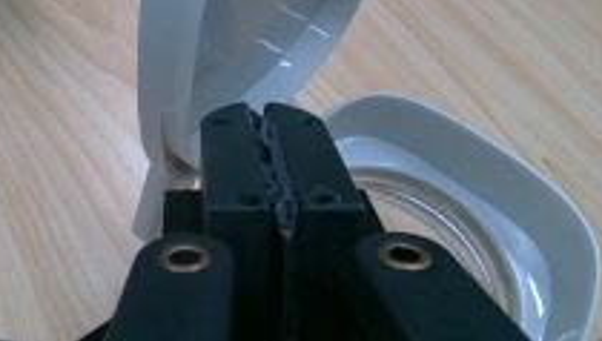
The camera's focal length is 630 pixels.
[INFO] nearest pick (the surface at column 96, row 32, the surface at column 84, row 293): surface at column 84, row 293
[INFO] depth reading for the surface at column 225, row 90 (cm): 18.1
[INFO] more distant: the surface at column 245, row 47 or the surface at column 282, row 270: surface at column 245, row 47
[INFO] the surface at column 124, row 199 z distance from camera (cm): 24.9
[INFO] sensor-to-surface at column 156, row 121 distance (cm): 11.0
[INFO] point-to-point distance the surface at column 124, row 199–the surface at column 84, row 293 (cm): 4.3
